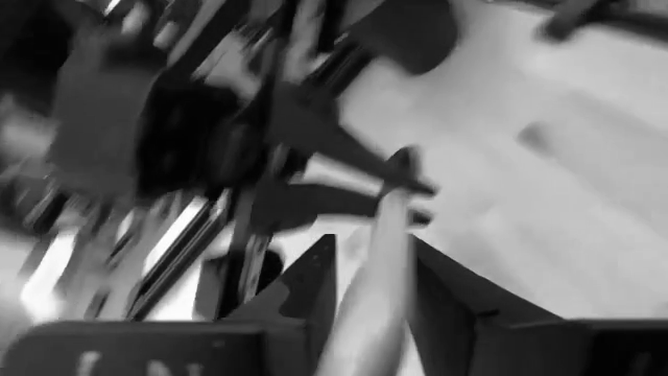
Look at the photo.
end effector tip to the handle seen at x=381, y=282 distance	1 inch.
